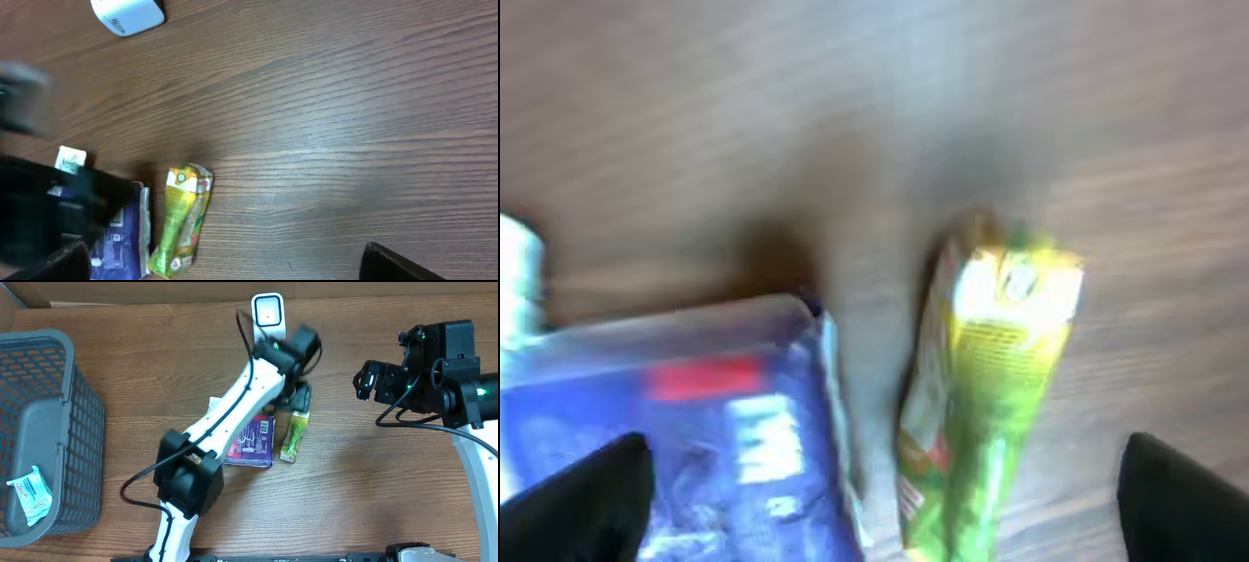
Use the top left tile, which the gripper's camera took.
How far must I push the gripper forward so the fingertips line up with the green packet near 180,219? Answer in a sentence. Projected onto the approach axis, the distance from the fingertips to the green packet near 180,219 comes to 20 centimetres.
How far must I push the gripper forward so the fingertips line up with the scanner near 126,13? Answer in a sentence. Projected onto the approach axis, the distance from the fingertips to the scanner near 126,13 comes to 37 centimetres.
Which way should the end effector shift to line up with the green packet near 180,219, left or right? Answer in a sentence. The green packet near 180,219 is positioned to the gripper's left.
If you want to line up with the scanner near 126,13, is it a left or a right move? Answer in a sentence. To reach the scanner near 126,13, the hand has to go left.
